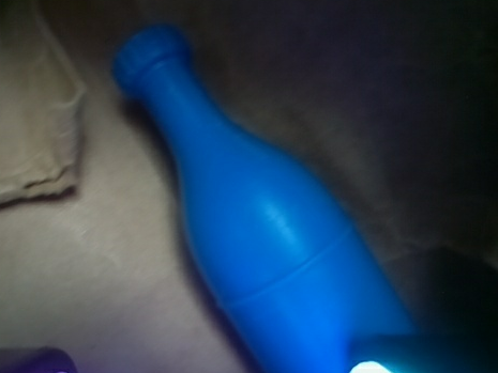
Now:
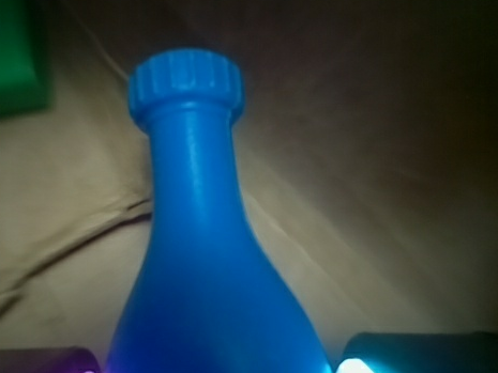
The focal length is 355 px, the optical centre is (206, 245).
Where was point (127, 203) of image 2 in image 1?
[28, 180]
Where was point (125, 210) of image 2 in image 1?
[24, 186]
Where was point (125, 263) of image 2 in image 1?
[12, 247]
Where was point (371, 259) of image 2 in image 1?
hidden
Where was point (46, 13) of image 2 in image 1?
out of view
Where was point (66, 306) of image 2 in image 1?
out of view
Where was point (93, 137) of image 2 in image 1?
[9, 100]
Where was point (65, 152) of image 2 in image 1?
out of view
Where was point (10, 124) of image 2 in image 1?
out of view
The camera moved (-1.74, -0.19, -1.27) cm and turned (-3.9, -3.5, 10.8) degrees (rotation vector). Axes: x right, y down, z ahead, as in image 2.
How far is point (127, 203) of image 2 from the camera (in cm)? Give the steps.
Match in image 1: (28, 180)
Lens distortion: small
Without the rotation = (28, 180) rotated by (3.9, 3.5, -10.8) degrees = (41, 189)
Shift in x = 41 − 127 = -86 px
Pixels from centre = 41 − 206 = -165 px
Depth = (focal length × move right − pixels from centre × move ahead) ÷ shift = (355 × (-1.74) − (-165) × (-1.27)) ÷ (-86) = (-617.7 − 209.55) ÷ (-86) = -827.25 ÷ (-86) = 9.6 cm
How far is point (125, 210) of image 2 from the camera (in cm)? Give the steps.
Match in image 1: (24, 186)
Lens distortion: small
Without the rotation = (24, 186) rotated by (3.9, 3.5, -10.8) degrees = (39, 196)
Shift in x = 39 − 125 = -86 px
Pixels from centre = 39 − 206 = -167 px
Depth = (focal length × move right − pixels from centre × move ahead) ÷ shift = (355 × (-1.74) − (-167) × (-1.27)) ÷ (-86) = (-617.7 − 212.09) ÷ (-86) = -829.79 ÷ (-86) = 9.6 cm
